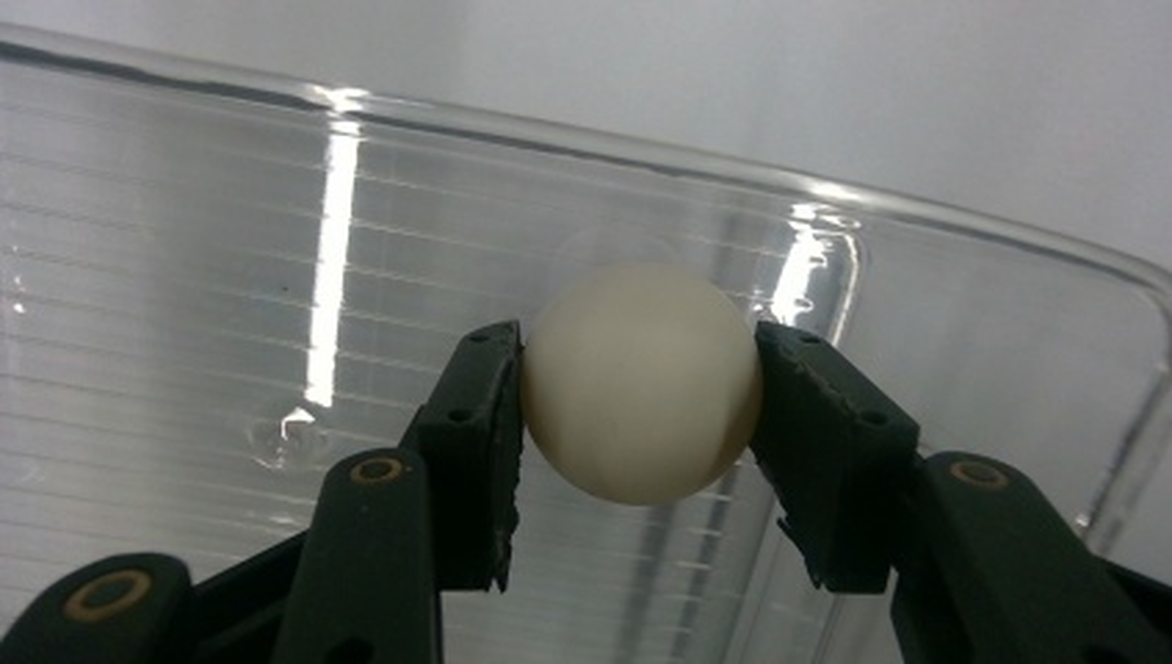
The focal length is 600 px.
* **lens-to-white ball distance (meters):** 0.08
* **gripper opening for the white ball (meters):** 0.04
